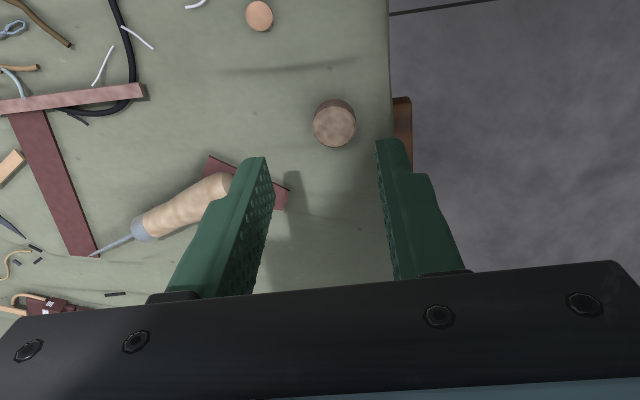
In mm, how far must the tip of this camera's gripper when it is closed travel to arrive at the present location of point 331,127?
50

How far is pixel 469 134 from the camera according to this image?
968 mm

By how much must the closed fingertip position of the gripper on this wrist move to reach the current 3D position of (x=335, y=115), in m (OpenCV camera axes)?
(0.007, -0.031, 0.039)

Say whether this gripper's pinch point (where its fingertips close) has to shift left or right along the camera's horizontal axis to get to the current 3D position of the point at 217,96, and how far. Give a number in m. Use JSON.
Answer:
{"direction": "left", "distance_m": 0.057}

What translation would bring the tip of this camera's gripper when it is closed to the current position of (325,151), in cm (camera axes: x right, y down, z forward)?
(0.2, -1.6, 6.6)

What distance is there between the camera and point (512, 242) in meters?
1.150

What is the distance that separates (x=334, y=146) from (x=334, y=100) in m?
0.024

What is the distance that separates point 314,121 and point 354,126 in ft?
0.068

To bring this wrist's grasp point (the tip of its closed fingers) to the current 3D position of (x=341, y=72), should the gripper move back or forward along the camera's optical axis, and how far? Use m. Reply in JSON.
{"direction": "forward", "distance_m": 0.042}

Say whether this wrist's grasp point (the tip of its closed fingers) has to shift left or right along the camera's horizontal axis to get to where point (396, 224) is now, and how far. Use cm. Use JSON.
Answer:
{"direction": "right", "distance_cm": 1.9}

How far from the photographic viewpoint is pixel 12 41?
19.3 cm

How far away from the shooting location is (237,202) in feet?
0.400

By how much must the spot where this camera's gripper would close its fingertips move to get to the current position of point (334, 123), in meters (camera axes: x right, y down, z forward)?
(0.006, -0.027, 0.042)

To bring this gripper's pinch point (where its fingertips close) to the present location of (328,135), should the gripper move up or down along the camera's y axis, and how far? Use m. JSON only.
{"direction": "up", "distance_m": 0.022}

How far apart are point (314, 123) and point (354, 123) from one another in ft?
0.068

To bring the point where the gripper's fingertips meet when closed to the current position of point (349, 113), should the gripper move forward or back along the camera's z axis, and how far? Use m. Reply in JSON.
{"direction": "forward", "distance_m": 0.040}

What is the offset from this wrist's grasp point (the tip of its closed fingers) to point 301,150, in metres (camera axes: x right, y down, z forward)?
(-0.012, -0.016, 0.066)

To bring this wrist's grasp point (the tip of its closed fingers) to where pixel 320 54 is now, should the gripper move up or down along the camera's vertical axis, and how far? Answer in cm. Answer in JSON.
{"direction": "up", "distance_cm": 6.0}

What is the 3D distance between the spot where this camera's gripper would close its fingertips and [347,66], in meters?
0.070

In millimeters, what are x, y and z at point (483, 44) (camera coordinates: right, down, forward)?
(369, -351, 850)
